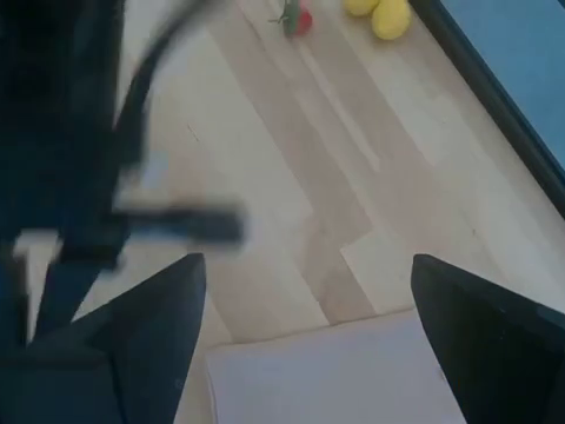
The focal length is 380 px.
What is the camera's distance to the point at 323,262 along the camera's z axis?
0.404 meters

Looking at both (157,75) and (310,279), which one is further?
(157,75)

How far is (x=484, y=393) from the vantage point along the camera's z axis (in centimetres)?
7.6

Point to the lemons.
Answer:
(381,14)

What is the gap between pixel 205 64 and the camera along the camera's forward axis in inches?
17.61

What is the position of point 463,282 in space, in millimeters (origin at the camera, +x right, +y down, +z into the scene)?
(40, 16, 85)

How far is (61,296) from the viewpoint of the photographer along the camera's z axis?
173 millimetres

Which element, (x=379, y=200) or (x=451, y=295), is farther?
(x=379, y=200)

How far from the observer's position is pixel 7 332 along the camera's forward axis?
6.56 inches

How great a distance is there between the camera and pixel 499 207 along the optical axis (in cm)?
42.5

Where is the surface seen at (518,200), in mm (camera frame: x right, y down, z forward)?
(266, -13, 427)

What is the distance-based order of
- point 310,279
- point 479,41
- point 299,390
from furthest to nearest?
point 479,41
point 310,279
point 299,390

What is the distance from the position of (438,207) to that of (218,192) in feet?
0.799

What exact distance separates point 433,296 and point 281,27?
1.459 ft

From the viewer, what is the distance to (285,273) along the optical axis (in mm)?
400

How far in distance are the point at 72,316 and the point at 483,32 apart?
1799mm

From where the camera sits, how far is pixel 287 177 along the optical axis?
0.423 m

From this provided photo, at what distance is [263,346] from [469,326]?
1.048 ft
